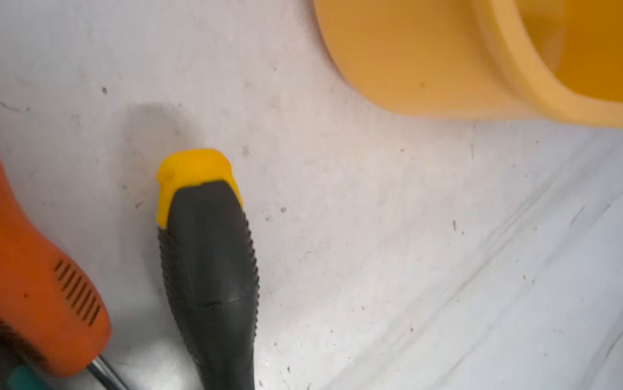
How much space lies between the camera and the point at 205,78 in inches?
4.63

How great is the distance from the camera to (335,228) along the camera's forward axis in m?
0.150

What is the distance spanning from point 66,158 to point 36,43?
2.5 centimetres

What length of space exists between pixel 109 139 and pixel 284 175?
0.183ft

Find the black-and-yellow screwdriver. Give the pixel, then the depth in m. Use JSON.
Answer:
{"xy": [210, 299], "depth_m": 0.097}

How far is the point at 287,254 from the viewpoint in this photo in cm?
13.8

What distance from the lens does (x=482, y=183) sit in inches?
7.87

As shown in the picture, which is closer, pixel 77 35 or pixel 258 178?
pixel 77 35

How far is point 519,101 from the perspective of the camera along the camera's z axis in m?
0.113

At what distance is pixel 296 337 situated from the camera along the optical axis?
0.464ft

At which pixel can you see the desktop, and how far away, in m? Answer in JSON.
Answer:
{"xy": [419, 286], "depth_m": 0.179}

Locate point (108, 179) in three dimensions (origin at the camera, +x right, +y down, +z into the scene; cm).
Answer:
(-5.4, -0.4, 10.1)

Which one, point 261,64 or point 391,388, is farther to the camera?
point 391,388

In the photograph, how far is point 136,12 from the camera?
0.345 ft

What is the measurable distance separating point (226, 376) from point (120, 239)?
45 mm

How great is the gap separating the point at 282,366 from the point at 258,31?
0.102 metres

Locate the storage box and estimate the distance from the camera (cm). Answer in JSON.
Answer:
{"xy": [419, 23], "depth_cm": 11.2}

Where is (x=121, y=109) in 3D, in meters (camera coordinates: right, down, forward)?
(-0.050, -0.021, 0.103)

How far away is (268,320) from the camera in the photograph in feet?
0.439

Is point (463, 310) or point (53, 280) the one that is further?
point (463, 310)
